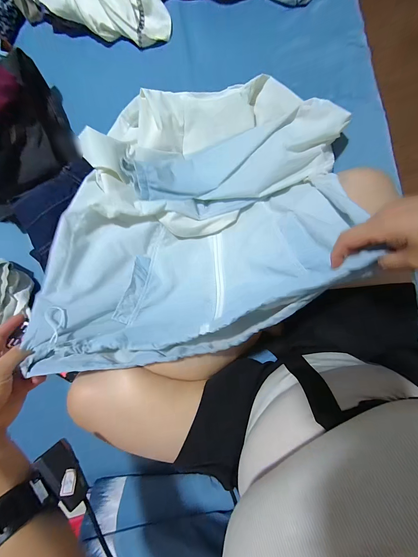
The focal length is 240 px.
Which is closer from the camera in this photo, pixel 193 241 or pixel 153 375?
pixel 153 375

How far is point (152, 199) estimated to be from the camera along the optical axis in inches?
18.73

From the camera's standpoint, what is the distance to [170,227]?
19.10 inches

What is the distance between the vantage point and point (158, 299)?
447 mm

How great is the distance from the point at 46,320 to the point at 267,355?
386 mm

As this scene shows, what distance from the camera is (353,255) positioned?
0.861 feet

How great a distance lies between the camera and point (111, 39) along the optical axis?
55.6 cm

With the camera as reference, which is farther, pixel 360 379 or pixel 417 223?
pixel 360 379

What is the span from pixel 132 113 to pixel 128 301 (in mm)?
423

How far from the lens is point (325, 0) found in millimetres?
500

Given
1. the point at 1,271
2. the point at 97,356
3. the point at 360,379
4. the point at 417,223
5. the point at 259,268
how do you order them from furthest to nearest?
the point at 1,271
the point at 259,268
the point at 97,356
the point at 360,379
the point at 417,223

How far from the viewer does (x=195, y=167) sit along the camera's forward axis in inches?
20.08

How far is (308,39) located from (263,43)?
0.296ft

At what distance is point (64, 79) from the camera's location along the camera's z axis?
68.9 centimetres

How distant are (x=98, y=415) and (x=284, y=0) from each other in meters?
0.834

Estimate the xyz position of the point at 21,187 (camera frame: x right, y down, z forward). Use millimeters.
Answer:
(-378, -179, 507)

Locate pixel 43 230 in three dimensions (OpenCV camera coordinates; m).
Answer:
(-0.339, -0.094, 0.507)

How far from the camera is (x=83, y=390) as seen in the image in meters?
0.350

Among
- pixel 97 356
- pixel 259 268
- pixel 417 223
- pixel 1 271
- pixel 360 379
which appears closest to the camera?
pixel 417 223

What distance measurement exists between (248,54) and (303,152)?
266 millimetres

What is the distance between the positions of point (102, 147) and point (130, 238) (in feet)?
0.528

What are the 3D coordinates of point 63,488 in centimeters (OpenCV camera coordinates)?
(-16.2, 23.7, 25.7)

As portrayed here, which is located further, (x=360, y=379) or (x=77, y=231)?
(x=77, y=231)
